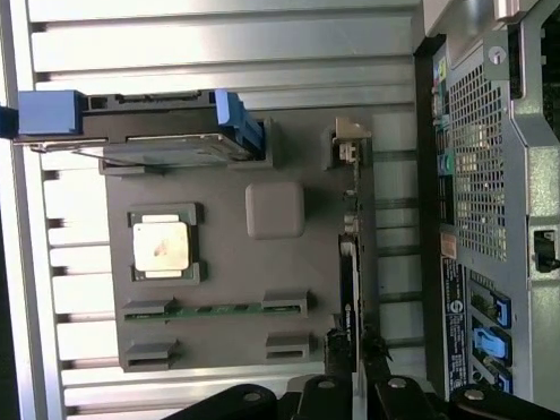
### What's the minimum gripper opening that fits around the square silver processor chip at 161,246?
A grasp on the square silver processor chip at 161,246 requires a jaw opening of about 4.3 cm.

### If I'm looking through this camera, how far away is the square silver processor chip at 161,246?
By my estimate, the square silver processor chip at 161,246 is 34.7 cm from the camera.

